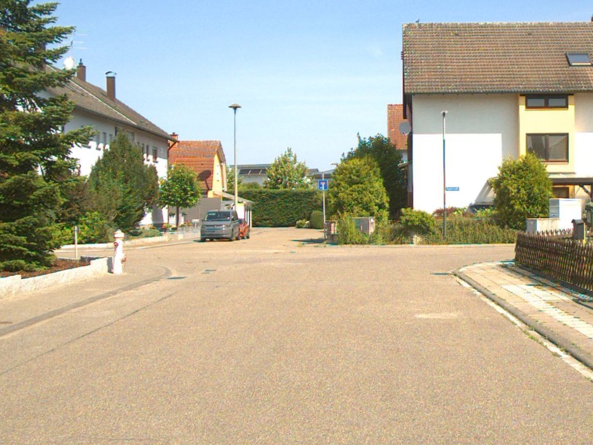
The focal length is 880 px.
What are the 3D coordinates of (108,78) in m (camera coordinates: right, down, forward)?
(-12.81, -9.42, 61.71)

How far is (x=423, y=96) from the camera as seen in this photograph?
139 feet

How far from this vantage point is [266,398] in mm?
6952

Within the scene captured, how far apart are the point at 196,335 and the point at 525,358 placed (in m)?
3.93

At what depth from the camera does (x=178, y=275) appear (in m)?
20.6

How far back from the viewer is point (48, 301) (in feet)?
49.0

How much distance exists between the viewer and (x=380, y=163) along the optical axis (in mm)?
49149

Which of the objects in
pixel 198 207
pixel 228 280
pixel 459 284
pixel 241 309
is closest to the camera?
pixel 241 309

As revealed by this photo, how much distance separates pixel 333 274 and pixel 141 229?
31.7 metres

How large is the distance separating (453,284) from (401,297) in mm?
2958

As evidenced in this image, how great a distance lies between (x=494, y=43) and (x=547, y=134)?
21.4 ft

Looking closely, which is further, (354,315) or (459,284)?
(459,284)

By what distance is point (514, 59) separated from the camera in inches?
1705

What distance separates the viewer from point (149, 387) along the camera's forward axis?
749 cm

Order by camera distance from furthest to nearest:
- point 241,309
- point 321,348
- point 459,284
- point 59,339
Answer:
point 459,284
point 241,309
point 59,339
point 321,348

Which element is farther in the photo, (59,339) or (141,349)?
(59,339)

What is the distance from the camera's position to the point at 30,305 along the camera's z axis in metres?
14.1

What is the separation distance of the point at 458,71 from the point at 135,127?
76.4 ft

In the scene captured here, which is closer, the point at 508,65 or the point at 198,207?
the point at 508,65

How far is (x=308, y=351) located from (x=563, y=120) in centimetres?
3476

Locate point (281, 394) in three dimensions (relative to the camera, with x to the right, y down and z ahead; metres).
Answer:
(-0.11, 1.31, 7.07)

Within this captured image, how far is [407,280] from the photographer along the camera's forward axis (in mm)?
18092

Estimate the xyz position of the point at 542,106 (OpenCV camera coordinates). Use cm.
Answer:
(1180, -535, 4109)
